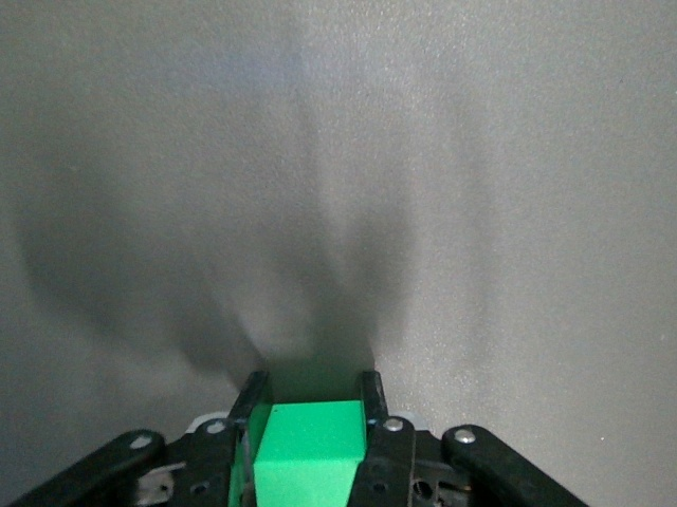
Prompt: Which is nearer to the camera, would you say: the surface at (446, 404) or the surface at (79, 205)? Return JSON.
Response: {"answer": "surface at (79, 205)"}

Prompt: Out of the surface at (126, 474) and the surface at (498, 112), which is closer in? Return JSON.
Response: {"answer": "surface at (126, 474)"}

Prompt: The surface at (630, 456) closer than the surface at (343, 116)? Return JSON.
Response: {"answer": false}

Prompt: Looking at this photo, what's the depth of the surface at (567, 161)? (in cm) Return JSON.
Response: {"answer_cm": 14.9}

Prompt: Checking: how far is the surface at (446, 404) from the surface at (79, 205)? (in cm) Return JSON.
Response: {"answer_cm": 15.8}

